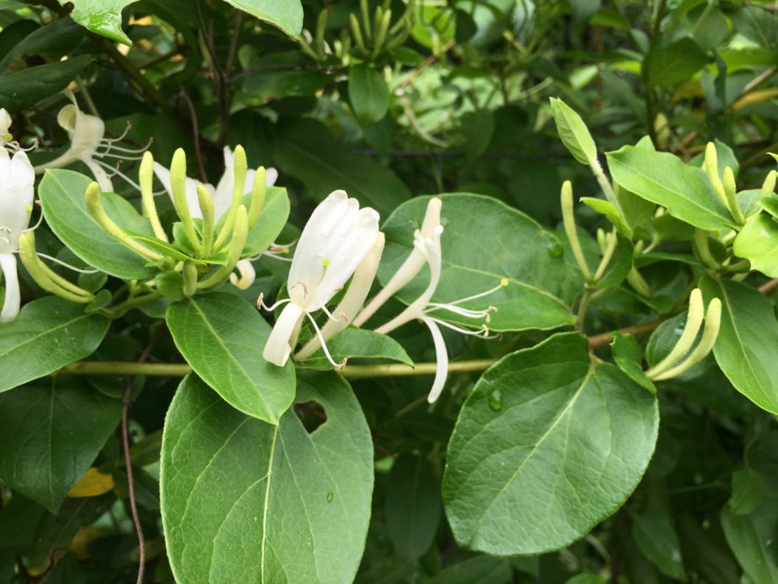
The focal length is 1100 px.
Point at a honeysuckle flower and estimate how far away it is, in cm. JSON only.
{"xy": [425, 300], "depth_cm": 17.5}
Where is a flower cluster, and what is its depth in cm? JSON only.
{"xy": [358, 261], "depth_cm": 15.8}
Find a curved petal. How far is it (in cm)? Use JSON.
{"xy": [438, 360], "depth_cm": 17.3}
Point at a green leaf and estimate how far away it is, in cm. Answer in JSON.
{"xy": [545, 449], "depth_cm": 17.6}
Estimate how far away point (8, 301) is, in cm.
16.2
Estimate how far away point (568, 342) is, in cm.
18.5
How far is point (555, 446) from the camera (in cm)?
17.6
